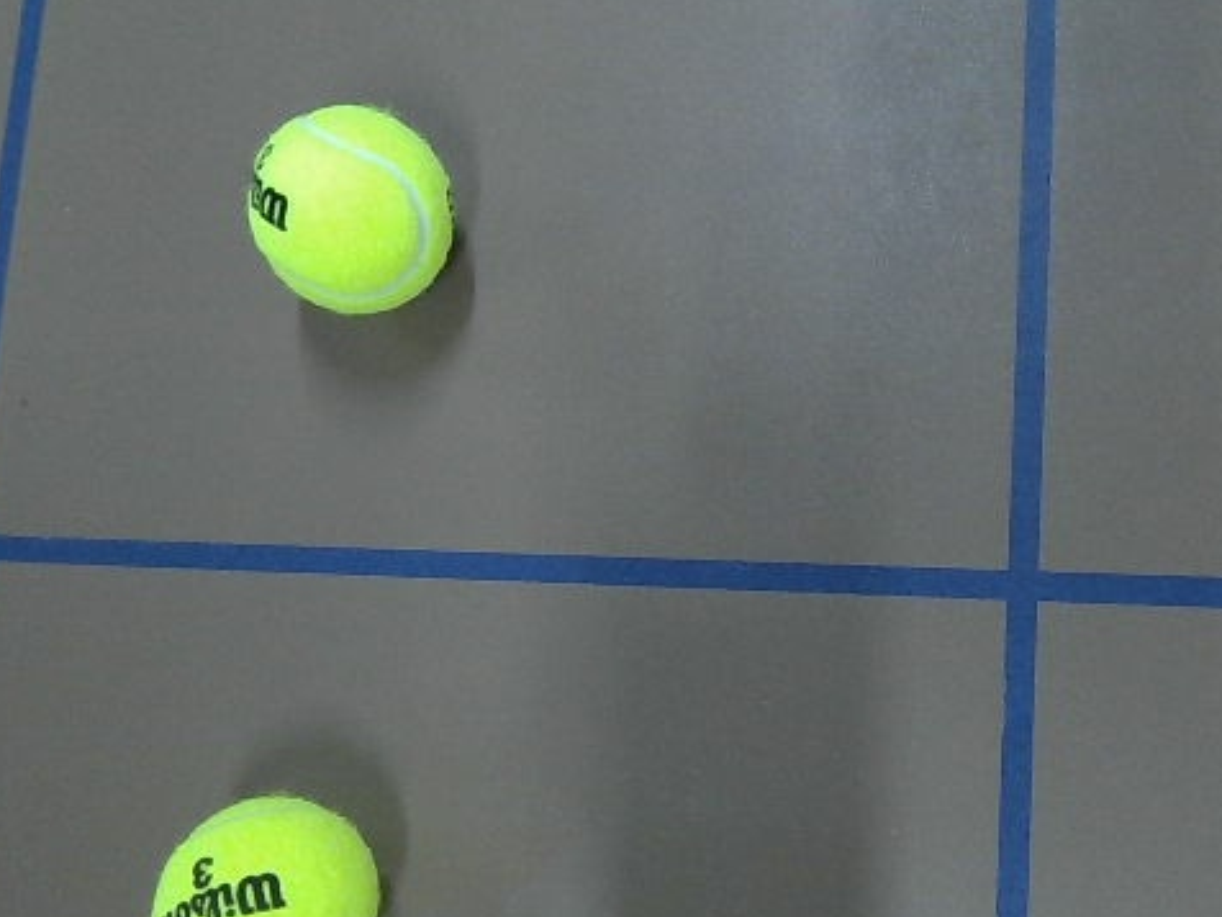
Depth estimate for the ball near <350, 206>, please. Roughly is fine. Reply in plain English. Around 38 centimeters.
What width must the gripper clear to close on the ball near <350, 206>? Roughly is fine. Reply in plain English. Approximately 7 centimeters.
